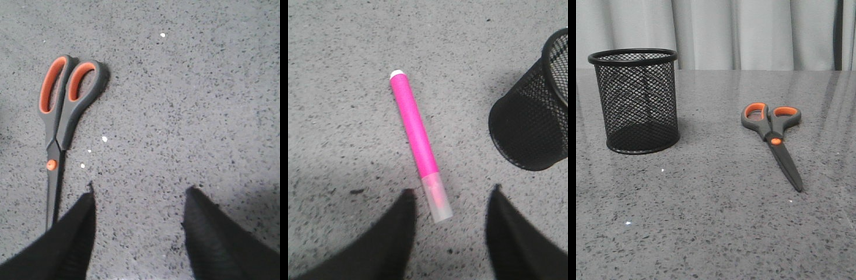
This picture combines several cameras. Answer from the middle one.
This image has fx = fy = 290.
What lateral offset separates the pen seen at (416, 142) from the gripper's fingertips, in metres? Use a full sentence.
Measured left/right from the fingertips, the pen seen at (416, 142) sits 0.028 m to the left.
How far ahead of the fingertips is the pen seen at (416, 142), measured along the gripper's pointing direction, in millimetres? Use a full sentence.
The remaining forward travel before the fingers are even with the pen seen at (416, 142) is 116 mm.
